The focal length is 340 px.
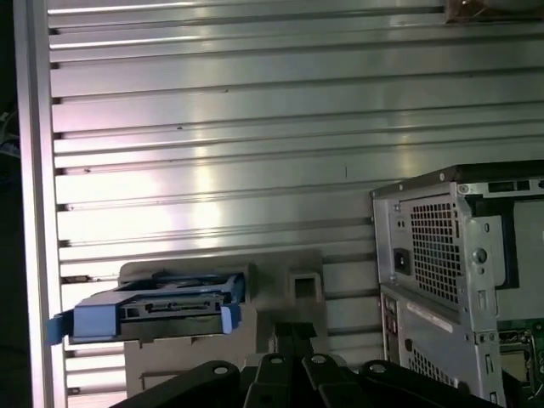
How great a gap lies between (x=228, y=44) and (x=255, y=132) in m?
0.106

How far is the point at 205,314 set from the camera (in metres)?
0.215

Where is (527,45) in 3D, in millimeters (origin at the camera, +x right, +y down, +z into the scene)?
(300, -191, 389)

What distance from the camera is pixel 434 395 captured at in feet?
0.307

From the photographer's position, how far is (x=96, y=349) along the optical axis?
1.196 feet

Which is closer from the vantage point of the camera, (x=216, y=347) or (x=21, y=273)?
(x=216, y=347)

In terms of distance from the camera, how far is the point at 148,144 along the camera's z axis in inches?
14.78

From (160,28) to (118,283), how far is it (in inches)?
11.35

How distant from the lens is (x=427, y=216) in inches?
10.89

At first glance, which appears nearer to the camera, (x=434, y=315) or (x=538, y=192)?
(x=538, y=192)

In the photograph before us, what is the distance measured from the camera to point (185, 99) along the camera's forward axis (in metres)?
0.378

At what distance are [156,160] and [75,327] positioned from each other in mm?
210

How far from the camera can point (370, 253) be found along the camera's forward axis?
1.226 ft

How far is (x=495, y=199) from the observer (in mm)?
208

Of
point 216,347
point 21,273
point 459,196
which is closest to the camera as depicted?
point 459,196

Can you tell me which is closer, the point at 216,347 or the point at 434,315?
the point at 434,315

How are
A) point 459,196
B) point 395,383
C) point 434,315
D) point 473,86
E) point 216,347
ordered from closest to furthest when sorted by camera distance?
1. point 395,383
2. point 459,196
3. point 434,315
4. point 216,347
5. point 473,86

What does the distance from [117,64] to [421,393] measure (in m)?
0.417

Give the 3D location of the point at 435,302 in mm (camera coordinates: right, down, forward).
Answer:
(134, 75, 271)

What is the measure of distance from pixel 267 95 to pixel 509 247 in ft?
0.905

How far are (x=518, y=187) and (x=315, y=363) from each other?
0.604 feet

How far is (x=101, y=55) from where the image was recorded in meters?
0.378

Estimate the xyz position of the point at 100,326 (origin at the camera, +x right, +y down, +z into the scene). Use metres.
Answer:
(-0.106, 0.074, 0.209)
